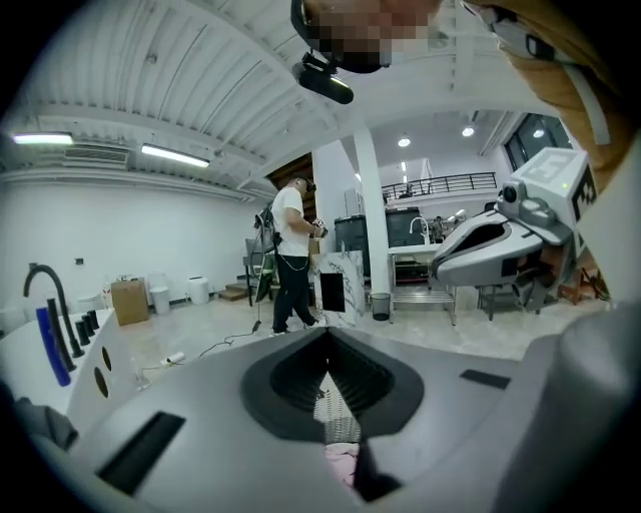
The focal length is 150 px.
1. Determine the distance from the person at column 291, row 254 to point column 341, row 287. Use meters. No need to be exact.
0.64 m.
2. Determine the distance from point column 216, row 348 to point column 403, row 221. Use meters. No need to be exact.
2.64 m.
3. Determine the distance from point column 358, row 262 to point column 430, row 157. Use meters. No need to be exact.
8.27 m.
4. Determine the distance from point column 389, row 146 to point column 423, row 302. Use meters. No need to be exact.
6.85 m.
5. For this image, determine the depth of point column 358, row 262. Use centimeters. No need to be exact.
173 cm.
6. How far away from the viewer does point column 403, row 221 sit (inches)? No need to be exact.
75 in.
